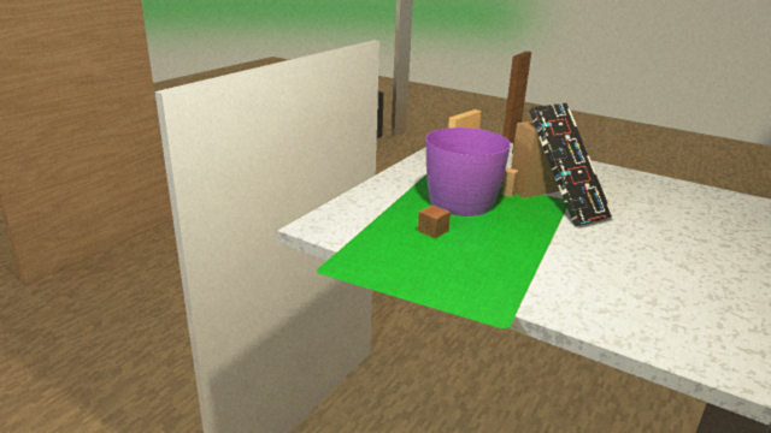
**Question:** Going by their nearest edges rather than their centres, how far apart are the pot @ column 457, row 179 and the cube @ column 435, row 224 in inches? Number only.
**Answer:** 2.0

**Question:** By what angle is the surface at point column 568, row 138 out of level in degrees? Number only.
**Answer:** 46

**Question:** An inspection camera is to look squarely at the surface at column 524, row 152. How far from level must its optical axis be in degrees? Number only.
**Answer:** 1

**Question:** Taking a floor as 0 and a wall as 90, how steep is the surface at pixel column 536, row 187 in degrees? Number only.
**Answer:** 90

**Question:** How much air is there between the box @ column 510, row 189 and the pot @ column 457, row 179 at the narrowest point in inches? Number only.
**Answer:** 1.1

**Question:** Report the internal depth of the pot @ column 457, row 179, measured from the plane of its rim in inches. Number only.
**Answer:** 5.3

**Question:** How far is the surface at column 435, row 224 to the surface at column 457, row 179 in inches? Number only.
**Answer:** 4.4

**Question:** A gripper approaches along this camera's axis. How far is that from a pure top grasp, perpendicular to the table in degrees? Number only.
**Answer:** 64

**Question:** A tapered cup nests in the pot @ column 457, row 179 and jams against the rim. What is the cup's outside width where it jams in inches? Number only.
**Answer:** 6.5

